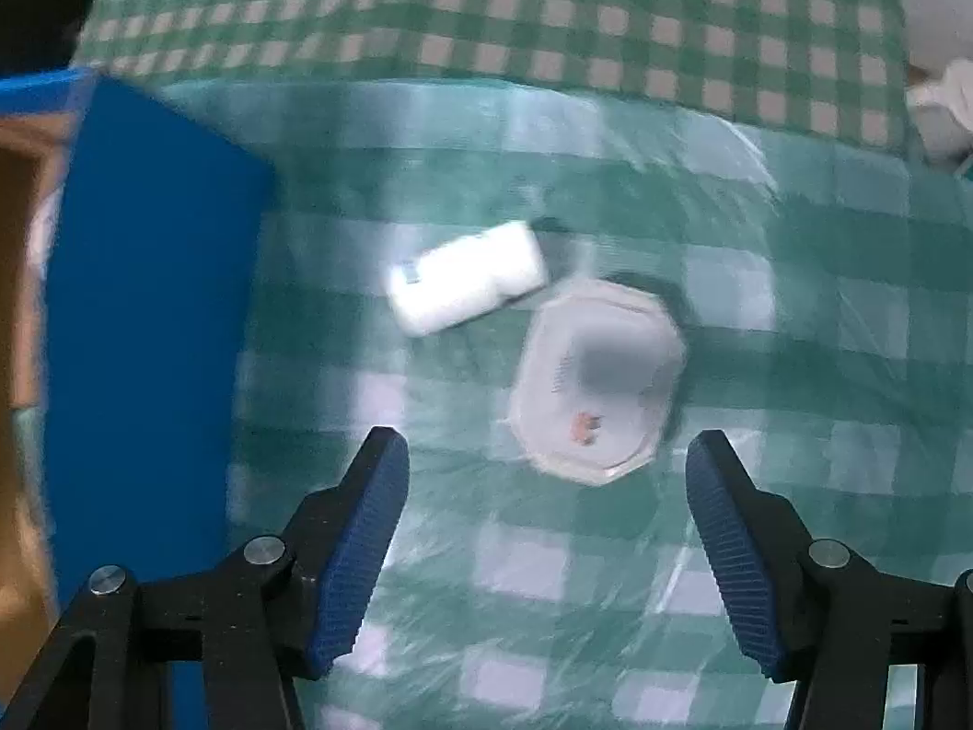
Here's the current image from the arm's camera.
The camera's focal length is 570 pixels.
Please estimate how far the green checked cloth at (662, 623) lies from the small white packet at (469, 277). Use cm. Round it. 16
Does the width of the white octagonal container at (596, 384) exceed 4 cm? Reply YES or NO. YES
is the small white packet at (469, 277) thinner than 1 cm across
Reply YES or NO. NO
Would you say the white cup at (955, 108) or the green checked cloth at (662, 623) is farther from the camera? white cup
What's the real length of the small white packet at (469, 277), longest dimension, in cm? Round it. 5
